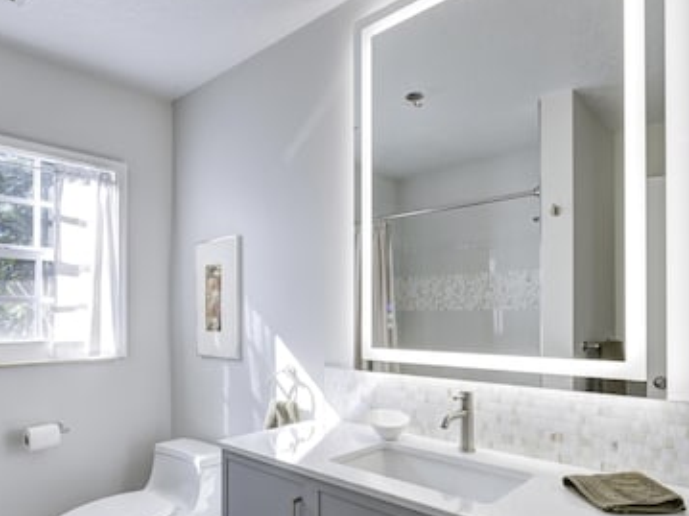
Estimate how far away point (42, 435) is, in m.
2.38
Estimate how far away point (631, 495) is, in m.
1.14
